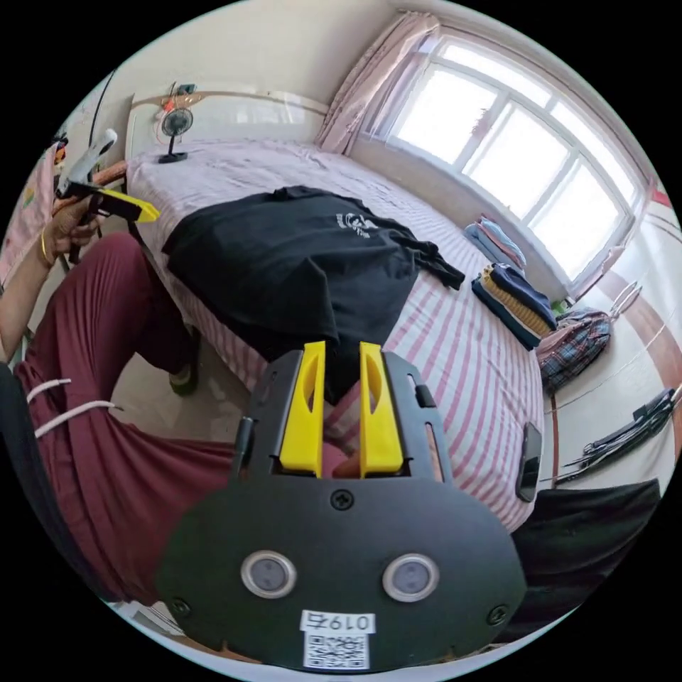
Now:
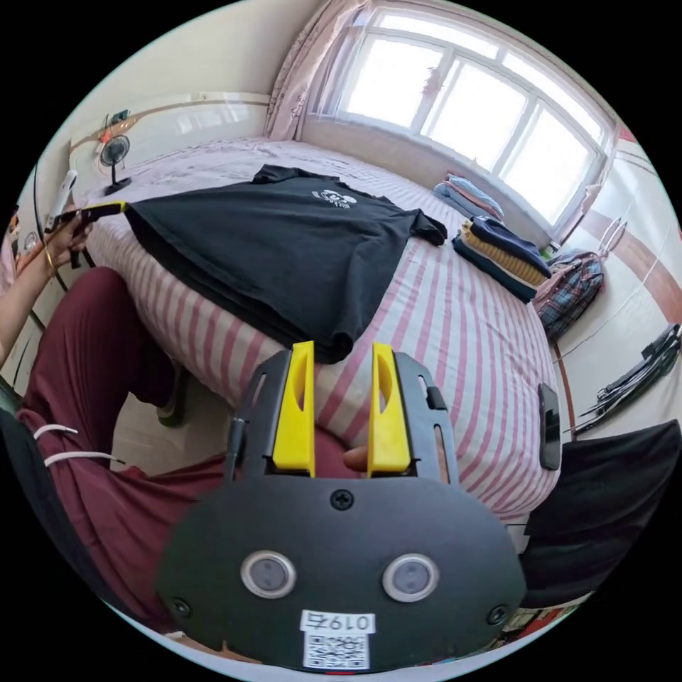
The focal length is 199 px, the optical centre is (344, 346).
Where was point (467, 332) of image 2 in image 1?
[469, 363]
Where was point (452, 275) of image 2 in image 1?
[465, 312]
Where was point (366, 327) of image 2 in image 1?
[385, 340]
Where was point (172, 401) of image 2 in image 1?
[186, 369]
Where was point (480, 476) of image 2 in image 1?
[461, 484]
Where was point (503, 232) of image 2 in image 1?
[519, 282]
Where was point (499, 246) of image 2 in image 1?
[513, 294]
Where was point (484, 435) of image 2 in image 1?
[469, 448]
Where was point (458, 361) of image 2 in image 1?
[457, 383]
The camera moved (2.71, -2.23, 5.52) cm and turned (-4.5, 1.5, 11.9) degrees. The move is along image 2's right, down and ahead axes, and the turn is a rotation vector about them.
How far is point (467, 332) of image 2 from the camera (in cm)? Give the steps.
Same point in image 1: (469, 363)
Lens distortion: too large to triangulate
Estimated depth ≈ 30.7 cm
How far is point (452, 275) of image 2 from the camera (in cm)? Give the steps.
Same point in image 1: (465, 312)
Lens distortion: too large to triangulate
Estimated depth ≈ 42.4 cm
